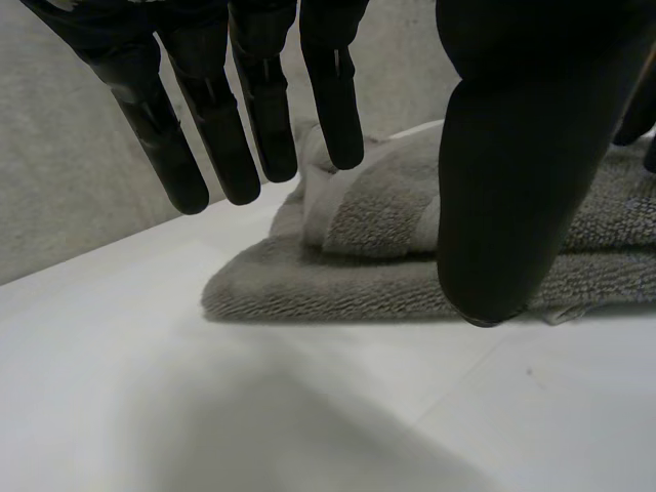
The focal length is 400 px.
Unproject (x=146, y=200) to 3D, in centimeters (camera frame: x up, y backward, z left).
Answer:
(7.3, -59.1, 27.0)

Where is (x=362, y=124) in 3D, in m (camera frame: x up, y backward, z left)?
(0.253, -0.814, -0.067)

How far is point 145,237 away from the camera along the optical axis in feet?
1.806

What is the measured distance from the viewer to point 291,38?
68.6cm

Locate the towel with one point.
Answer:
(379, 215)

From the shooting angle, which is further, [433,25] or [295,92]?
[433,25]

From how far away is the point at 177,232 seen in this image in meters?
0.531

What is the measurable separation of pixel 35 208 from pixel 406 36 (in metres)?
0.745

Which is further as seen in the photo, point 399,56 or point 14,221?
point 399,56

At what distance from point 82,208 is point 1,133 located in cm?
12.1

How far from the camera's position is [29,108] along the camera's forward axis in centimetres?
49.2

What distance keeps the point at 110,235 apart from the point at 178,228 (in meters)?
0.106

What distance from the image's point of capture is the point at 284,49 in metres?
0.683

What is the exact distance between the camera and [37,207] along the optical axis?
1.687ft

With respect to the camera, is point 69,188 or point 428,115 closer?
point 69,188

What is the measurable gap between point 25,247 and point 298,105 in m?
0.470

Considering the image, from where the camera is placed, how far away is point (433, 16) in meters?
0.876

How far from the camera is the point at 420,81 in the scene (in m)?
0.888
